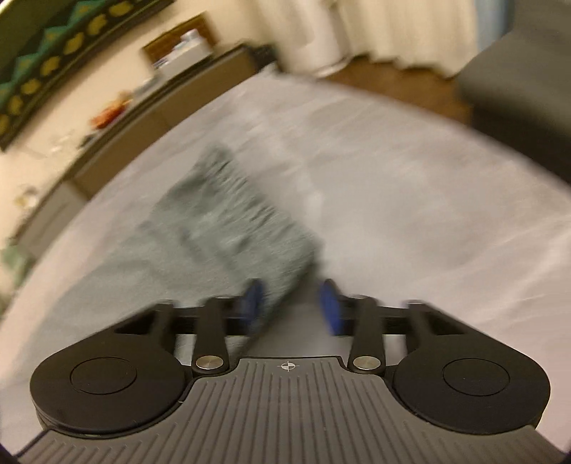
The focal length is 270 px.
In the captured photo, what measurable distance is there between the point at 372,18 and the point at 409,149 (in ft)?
4.48

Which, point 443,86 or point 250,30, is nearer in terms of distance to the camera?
point 443,86

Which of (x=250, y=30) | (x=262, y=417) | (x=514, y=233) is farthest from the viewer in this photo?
(x=250, y=30)

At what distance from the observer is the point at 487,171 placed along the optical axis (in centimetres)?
18.8

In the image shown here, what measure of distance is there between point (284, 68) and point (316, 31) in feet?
1.18

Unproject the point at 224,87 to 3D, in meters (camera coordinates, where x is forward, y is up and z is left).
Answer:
(1.229, 0.751, 0.348)

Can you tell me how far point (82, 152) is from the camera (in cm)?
110.2

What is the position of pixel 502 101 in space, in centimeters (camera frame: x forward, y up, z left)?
(39.1, 28.3, -46.5)

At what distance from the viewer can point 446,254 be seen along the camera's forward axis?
167 millimetres

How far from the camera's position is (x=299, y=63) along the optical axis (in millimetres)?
1371

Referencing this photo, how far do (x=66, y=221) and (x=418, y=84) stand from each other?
2117 millimetres

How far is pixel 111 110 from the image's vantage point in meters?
1.18

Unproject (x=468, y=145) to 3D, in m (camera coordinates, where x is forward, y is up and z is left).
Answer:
(0.212, 0.084, -0.177)

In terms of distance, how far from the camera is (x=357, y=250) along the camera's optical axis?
195 millimetres

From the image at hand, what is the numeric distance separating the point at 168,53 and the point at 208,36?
273 mm

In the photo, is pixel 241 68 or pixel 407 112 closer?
pixel 407 112

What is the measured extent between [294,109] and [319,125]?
0.241ft

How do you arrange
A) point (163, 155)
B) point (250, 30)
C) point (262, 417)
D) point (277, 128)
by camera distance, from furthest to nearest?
point (250, 30), point (163, 155), point (277, 128), point (262, 417)

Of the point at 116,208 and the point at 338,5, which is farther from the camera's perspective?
the point at 338,5

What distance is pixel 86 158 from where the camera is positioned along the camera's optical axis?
3.655ft

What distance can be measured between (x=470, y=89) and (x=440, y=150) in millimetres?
425

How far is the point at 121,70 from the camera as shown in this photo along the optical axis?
3.834ft

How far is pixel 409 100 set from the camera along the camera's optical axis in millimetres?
1055
